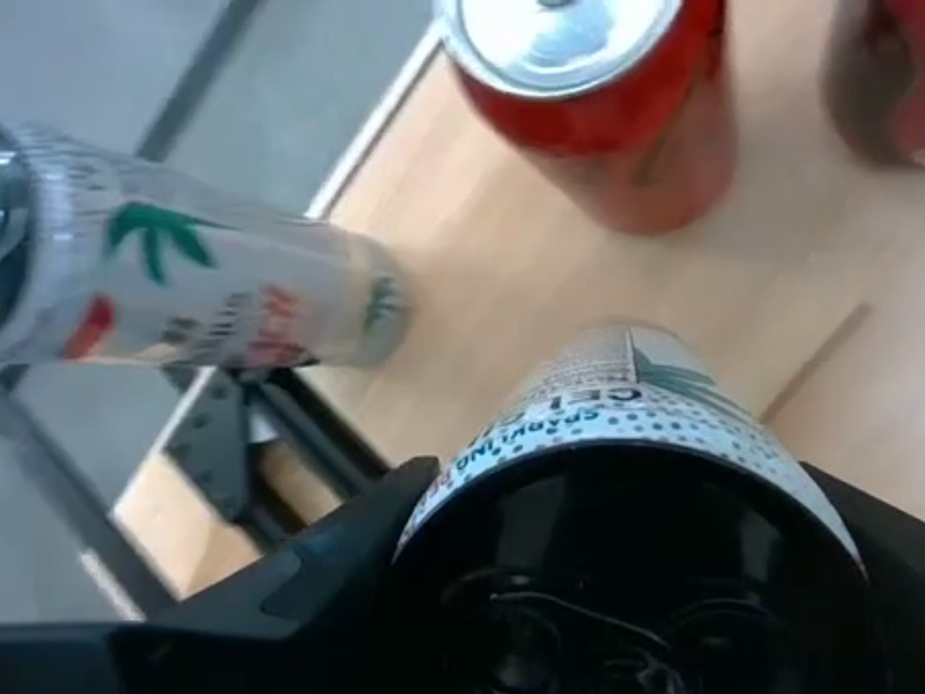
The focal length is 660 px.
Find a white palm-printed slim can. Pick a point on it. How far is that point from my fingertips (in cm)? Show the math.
Where the fingertips would meet: pixel (606, 489), depth ≈ 11.0 cm
White palm-printed slim can: pixel (74, 256), depth ≈ 14.1 cm
Ahead = object depth - fingertip depth = 14.1 - 11.0 = 3.1 cm
Right of the fingertips ≈ -11.2 cm
Down from the fingertips ≈ -4.4 cm
Total distance = √(ahead² + right² + down²) = √(3.1² + (-11.2)² + (-4.4)²) = 12.4 cm
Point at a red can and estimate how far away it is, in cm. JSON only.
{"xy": [595, 74], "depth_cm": 13.0}
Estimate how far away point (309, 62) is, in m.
1.35
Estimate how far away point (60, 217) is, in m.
0.14
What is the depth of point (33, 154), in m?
0.14
